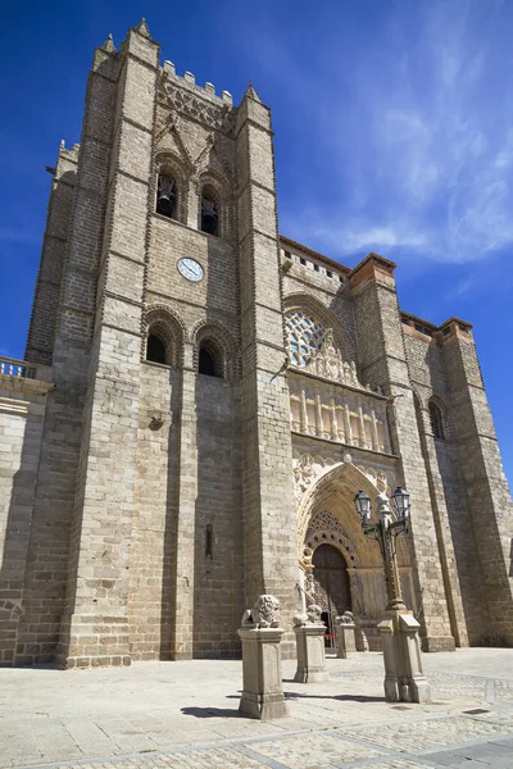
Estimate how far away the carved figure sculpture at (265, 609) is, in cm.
532.2
